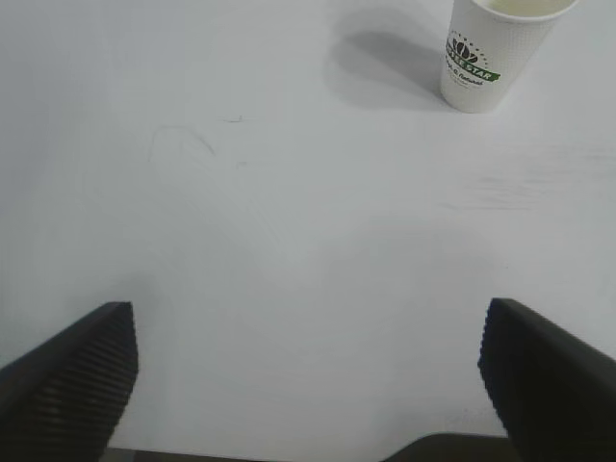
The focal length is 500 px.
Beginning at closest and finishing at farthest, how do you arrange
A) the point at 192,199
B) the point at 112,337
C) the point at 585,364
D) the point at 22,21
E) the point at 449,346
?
the point at 585,364
the point at 112,337
the point at 449,346
the point at 192,199
the point at 22,21

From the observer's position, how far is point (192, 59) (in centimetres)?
45.0

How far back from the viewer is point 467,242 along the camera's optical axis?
36.8cm

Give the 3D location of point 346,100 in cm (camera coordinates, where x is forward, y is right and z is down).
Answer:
(42.6, 2.8, -10.0)

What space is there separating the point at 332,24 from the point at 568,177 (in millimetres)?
245

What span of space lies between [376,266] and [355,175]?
7.7 cm

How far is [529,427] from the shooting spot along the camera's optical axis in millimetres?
103

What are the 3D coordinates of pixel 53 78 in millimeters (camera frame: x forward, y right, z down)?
(444, -231, -123)

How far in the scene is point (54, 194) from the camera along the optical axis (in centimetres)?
39.3

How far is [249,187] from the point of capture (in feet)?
1.288

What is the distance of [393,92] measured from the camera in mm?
428

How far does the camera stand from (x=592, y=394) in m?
0.081

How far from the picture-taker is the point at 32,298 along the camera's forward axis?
14.09 inches

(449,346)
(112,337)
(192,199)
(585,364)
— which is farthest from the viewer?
(192,199)

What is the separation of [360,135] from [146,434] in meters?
0.268

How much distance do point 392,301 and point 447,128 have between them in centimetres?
15.6

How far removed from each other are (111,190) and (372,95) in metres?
0.229

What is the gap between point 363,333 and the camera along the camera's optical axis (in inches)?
13.44

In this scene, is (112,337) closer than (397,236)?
Yes

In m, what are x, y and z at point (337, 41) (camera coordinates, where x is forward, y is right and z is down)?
(0.454, 0.021, -0.160)

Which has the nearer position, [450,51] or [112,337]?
[112,337]

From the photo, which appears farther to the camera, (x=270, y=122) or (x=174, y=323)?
(x=270, y=122)

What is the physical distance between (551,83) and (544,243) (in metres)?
0.146
